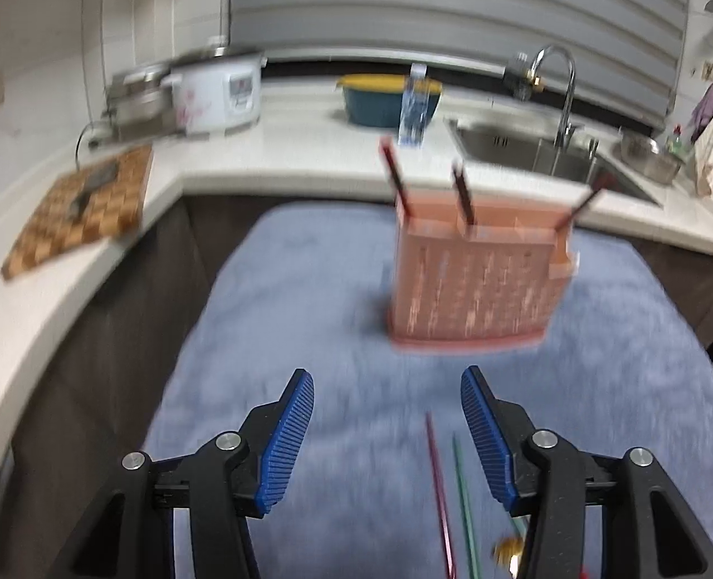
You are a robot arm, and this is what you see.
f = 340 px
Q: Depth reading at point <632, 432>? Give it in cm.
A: approx. 24.4 cm
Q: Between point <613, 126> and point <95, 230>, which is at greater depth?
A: point <613, 126>
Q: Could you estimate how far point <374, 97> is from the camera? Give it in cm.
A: approx. 70.4 cm
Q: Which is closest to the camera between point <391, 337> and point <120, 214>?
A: point <391, 337>
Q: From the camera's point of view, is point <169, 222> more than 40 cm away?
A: yes
